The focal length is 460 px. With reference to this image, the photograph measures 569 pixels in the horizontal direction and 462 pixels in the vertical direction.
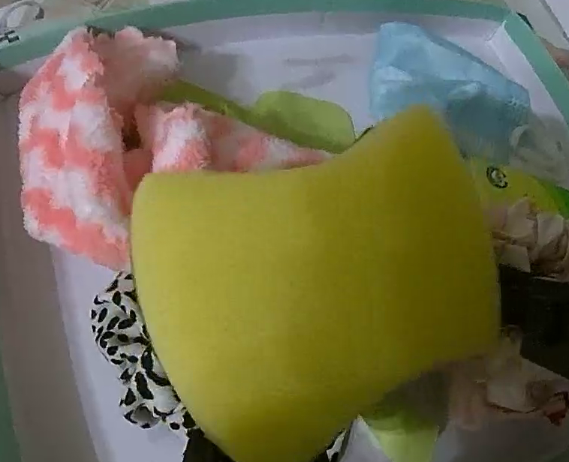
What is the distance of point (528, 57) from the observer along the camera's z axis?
24.3cm

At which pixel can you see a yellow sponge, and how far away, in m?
(314, 292), 0.098 m

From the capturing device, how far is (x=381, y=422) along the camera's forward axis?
0.145 meters

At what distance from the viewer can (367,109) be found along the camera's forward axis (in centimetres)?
21.7

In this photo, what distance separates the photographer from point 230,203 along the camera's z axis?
10.0cm

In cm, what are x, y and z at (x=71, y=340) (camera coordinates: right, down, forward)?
(-7.8, 3.7, 15.2)

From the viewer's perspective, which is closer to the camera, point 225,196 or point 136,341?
point 225,196

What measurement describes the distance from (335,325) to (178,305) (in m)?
0.034

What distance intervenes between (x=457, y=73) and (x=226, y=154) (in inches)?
5.34

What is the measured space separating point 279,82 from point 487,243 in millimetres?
134

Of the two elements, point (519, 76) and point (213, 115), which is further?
point (519, 76)

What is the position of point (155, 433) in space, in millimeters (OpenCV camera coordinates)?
(-45, 69, 143)

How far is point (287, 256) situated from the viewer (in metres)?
0.098

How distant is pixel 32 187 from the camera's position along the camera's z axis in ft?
0.477

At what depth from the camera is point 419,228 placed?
11.2 centimetres

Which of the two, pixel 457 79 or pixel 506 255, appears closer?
pixel 506 255

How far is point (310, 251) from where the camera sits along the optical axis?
0.100 meters

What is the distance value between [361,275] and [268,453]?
0.149ft

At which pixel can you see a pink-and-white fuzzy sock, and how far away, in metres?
(73, 157), 0.127 metres

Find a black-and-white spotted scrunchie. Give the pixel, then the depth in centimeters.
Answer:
(133, 360), 13.4 centimeters
